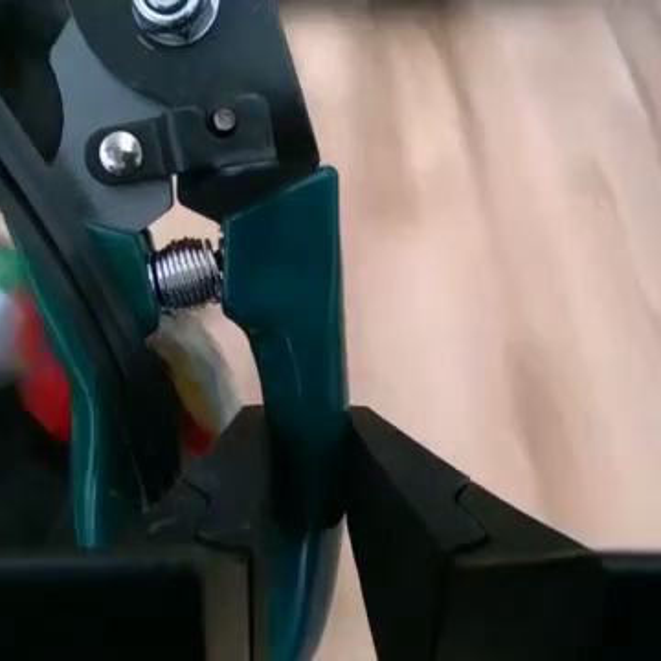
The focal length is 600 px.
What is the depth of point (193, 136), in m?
0.081
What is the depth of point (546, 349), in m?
0.376
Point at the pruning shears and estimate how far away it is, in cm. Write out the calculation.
Location: (212, 276)
Endpoints: (51, 342), (337, 226)
Span in the image = √((337 − 51)² + (342 − 226)²) = 309 px
Real span ≈ 4.6 cm
Depth = focal length × real span ÷ span in the image = 600 × 4.6 ÷ 309 = 8.9 cm
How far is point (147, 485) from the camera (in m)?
0.097
